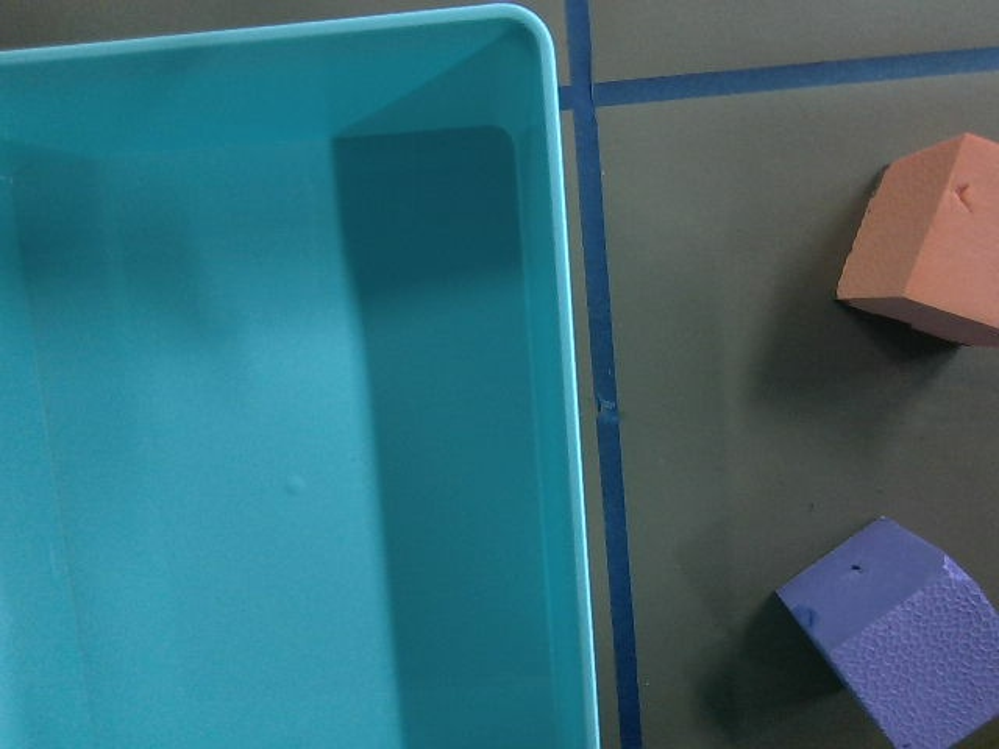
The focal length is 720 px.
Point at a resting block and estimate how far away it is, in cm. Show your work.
Location: (903, 624)
Endpoints: (846, 683), (977, 585)
Span in pixels = sqrt((977 - 846)^2 + (683 - 585)^2) = 164 px
Real span ≈ 6.0 cm
Depth = focal length * real span / span in pixels = 720 * 6.0 / 164 = 26.3 cm
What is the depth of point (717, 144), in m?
0.30
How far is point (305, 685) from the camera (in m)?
0.33
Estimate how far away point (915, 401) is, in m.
0.31
